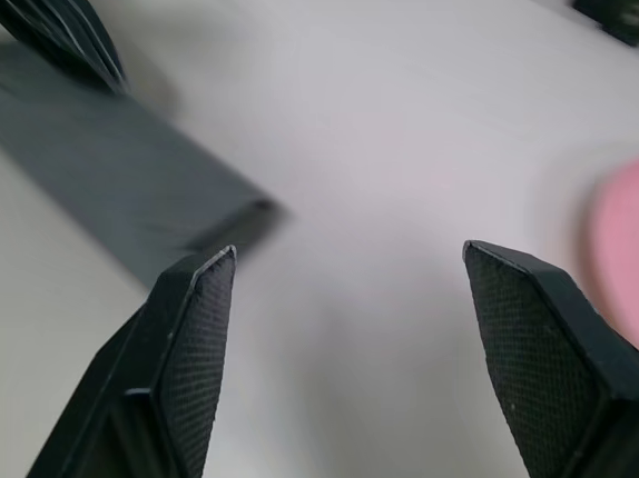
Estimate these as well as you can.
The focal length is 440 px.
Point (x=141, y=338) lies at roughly 63 millimetres from the camera.
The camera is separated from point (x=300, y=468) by 137 millimetres.
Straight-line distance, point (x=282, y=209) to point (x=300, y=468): 119 millimetres.
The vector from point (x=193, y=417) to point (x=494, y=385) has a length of 56 millimetres.
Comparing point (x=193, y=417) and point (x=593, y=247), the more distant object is point (x=593, y=247).
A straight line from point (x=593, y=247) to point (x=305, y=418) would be 162 millimetres long.
